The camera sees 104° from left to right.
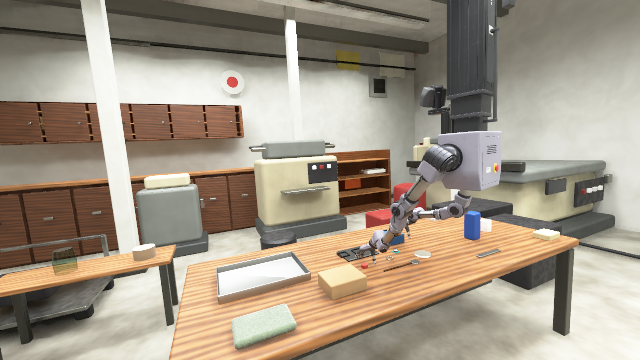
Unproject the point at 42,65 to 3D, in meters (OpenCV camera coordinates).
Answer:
(-4.913, -2.027, 4.440)

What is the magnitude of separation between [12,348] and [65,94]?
14.289ft

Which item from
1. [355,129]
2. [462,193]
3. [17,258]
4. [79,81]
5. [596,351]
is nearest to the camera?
[462,193]

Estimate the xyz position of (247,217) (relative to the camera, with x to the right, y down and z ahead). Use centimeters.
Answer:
(-151.9, 78.6, 525.3)

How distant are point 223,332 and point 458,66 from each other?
1564mm

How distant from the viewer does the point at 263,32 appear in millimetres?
5450

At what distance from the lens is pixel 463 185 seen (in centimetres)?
111.0

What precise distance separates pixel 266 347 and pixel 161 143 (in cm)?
545.7

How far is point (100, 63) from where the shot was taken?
10.551 ft

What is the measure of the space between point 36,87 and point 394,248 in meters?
6.491

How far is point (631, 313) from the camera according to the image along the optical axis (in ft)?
7.093

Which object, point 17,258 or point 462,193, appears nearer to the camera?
point 462,193

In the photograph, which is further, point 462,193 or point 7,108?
point 7,108

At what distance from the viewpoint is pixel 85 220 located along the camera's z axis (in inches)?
165.04

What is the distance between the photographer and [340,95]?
6.813 m

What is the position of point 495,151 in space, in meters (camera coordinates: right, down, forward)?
(0.803, -0.130, 1.148)

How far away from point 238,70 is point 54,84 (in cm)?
326.0

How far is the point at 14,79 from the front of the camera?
431.6 centimetres

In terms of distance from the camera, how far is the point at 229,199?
5.167 metres

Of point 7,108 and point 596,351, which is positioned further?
point 7,108

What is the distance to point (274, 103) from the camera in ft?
20.079

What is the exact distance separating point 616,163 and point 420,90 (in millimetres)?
4636

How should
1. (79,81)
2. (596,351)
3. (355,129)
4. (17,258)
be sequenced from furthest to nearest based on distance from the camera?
1. (355,129)
2. (79,81)
3. (17,258)
4. (596,351)
